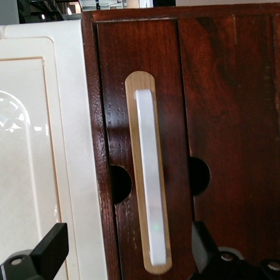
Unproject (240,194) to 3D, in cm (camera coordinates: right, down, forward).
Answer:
(10.7, 5.8, 23.6)

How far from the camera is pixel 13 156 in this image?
227mm

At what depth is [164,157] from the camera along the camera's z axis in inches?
9.11

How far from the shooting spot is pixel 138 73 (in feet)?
0.73

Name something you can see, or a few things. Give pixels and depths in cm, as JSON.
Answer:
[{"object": "handle", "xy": [149, 175], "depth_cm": 20.0}]

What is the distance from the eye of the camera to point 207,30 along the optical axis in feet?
0.74

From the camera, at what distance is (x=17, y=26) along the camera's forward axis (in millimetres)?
224

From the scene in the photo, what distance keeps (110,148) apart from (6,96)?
0.11 meters

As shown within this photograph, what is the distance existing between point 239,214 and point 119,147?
0.480 ft

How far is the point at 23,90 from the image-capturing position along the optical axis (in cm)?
22.4

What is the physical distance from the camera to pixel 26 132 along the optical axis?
0.743 feet

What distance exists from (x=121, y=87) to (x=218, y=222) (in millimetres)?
173

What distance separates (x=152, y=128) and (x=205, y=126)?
0.214 feet

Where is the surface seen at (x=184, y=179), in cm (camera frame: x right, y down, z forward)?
(4.6, 4.1, 23.3)

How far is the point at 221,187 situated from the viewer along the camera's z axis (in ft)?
0.77
